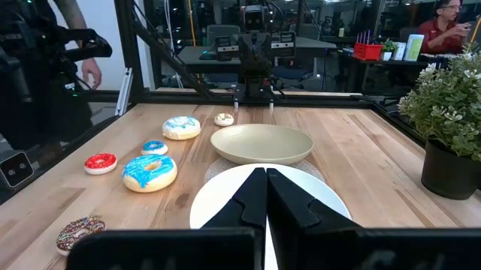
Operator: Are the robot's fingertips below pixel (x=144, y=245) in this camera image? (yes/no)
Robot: no
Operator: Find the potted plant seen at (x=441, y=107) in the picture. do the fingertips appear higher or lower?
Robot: lower
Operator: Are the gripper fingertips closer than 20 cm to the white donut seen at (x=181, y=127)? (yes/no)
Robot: no
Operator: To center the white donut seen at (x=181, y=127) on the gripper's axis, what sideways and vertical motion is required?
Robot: 14.9 cm left and 11.4 cm down
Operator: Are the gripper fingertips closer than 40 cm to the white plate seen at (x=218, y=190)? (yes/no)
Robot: yes
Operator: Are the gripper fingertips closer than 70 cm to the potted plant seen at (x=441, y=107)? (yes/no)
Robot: yes
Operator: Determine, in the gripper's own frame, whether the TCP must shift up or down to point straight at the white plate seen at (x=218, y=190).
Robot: down
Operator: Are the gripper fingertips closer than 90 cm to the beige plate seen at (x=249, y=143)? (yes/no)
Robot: yes
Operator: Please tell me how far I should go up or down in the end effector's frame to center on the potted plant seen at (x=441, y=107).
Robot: 2.2 cm down
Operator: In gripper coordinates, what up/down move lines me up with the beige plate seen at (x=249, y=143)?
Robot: 13.6 cm down
